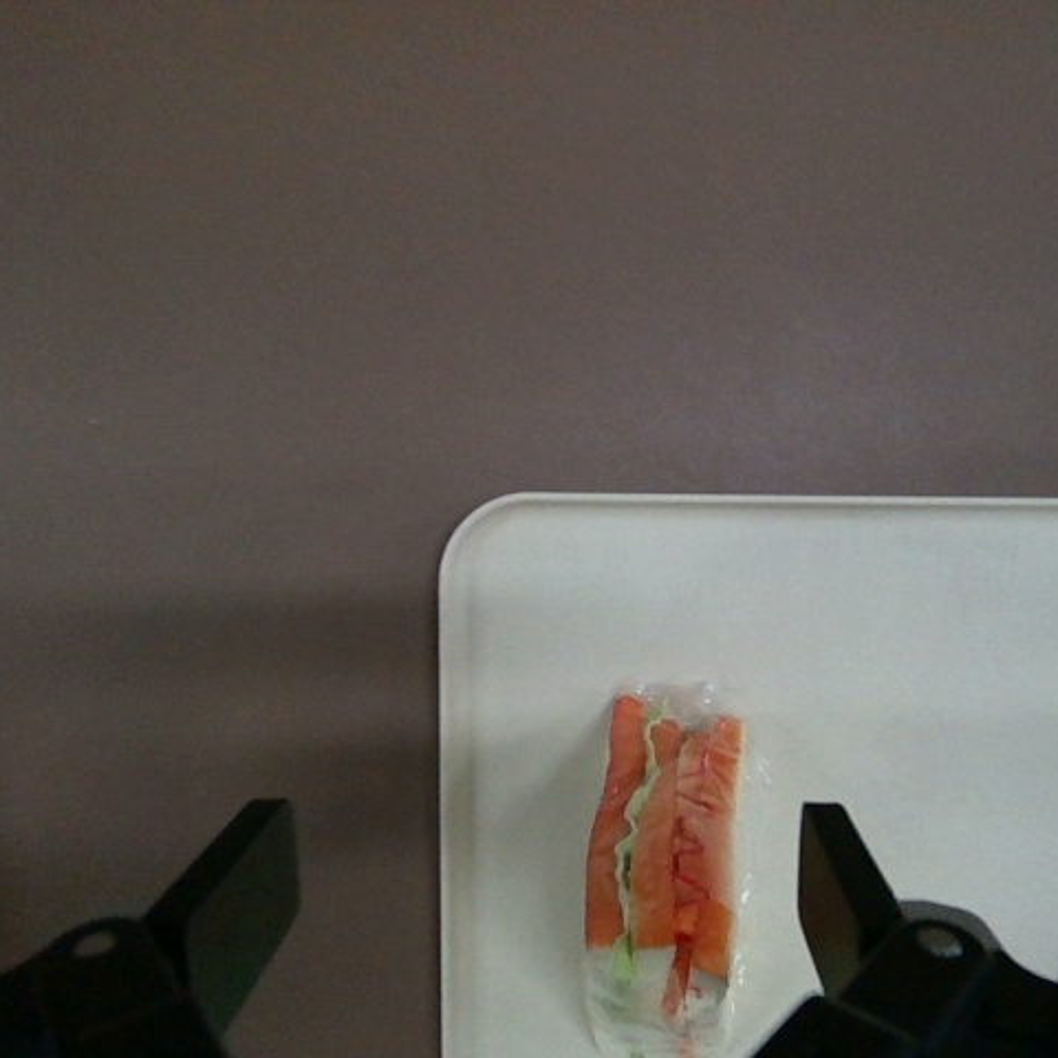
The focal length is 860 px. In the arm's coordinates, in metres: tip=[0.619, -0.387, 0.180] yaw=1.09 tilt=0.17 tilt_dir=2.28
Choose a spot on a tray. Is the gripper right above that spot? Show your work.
Tray: at (1050, 699)
Going straight down, the gripper lands at: (558, 669)
Gap right in the image ≈ 0.202 m
Gap up in the image ≈ -0.017 m
Image right, in the arm's axes = (cos(yaw), sin(yaw)) = (cos(1.09), sin(1.09)) = (0.462, 0.887)
Image up, in the arm's axes = (-sin(yaw), cos(yaw)) = (-0.887, 0.462)
Move = gap right × image right + gap up × image up = 0.202 × (0.462, 0.887) + (-0.017) × (-0.887, 0.462) = (0.108, 0.171) m
Target = tip + move = (0.619, -0.387) + (0.108, 0.171) = (0.727, -0.216) m
Distance to move = √(0.108² + 0.171²) = 0.202 m
Lined up (within 0.02 m)? 0.202 ≥ 0.02, so no
